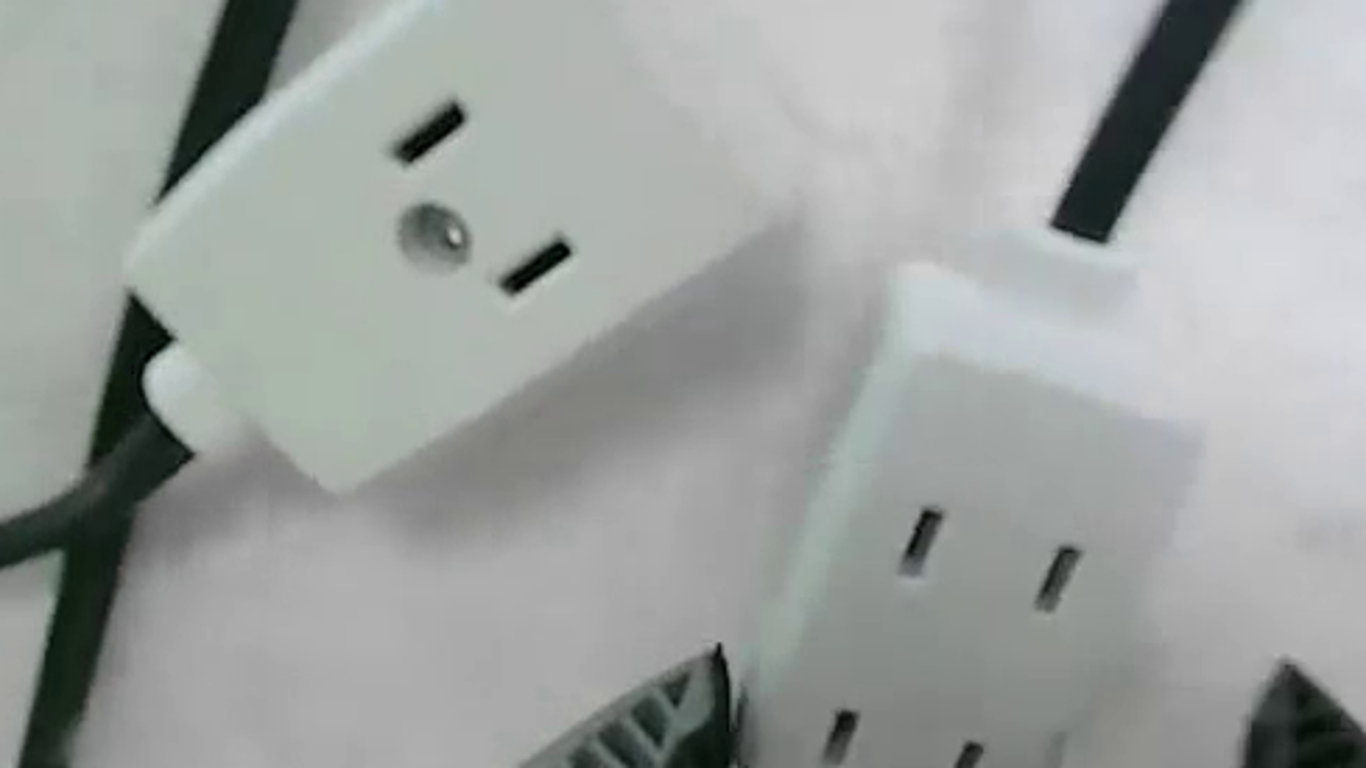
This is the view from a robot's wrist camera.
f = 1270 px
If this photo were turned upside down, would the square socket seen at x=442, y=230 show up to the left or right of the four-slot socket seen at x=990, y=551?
Right.
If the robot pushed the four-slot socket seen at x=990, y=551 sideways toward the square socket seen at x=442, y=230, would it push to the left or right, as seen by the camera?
Left.
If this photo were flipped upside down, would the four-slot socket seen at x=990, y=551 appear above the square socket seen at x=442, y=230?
Yes.
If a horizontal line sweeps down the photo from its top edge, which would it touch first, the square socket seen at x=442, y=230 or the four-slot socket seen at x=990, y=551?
The square socket.
